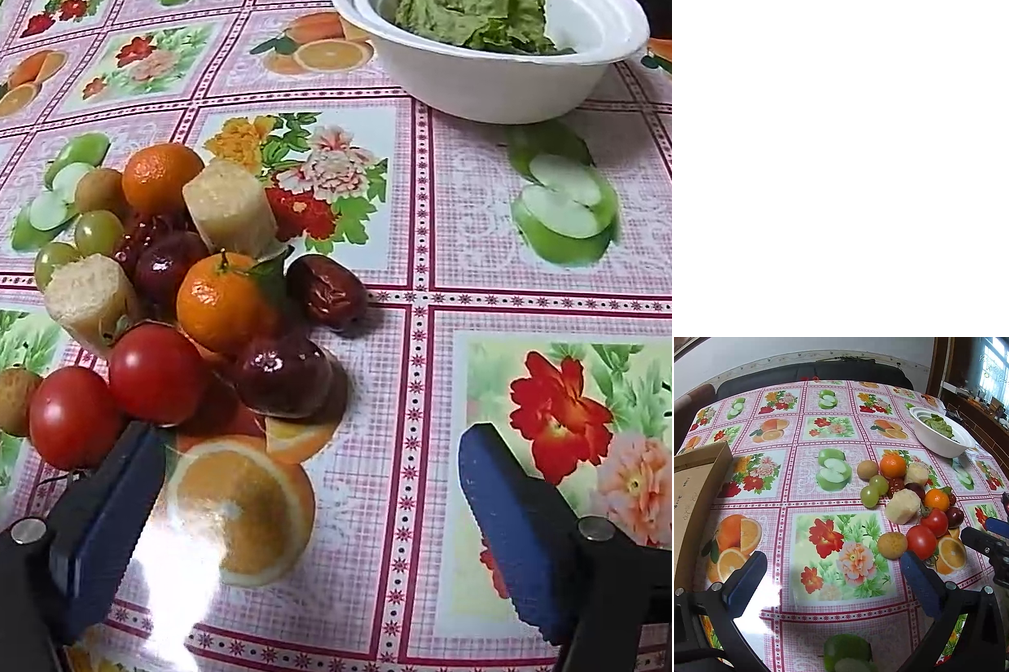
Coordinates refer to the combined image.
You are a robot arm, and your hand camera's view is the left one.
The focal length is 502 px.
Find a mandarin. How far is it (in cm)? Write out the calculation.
Position in the image: (221, 300)
Endpoints: (184, 332), (256, 283)
Size in the image = √((256 - 184)² + (332 - 283)²) = 87 px
Actual size ≈ 2.8 cm
Depth = focal length × actual size / size in the image = 502 × 2.8 / 87 = 16.2 cm
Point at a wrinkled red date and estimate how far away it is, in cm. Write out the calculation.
Position in the image: (329, 288)
Endpoints: (290, 268), (362, 316)
Size in the image = √((362 - 290)² + (316 - 268)²) = 87 px
Actual size ≈ 3.0 cm
Depth = focal length × actual size / size in the image = 502 × 3.0 / 87 = 17.3 cm
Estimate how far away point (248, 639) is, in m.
0.118
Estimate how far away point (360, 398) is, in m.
0.157
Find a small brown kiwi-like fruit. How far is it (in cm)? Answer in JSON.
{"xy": [12, 401], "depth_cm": 15.1}
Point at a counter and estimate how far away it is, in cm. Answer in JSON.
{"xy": [542, 256], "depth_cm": 17.6}
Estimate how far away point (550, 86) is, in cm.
17.4
